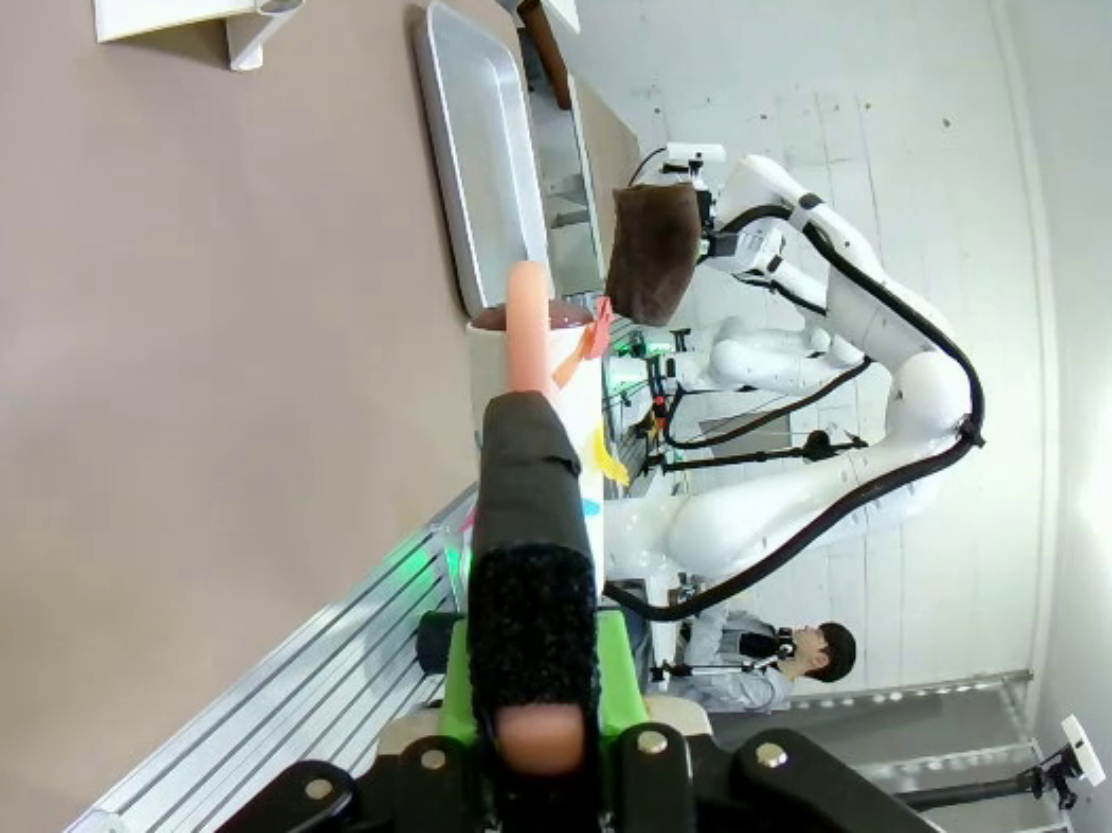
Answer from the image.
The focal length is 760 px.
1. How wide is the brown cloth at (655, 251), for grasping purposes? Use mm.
Approx. 94 mm.
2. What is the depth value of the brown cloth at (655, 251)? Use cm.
Approx. 80.6 cm.
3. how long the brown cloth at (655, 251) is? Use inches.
Approx. 6.1 in.
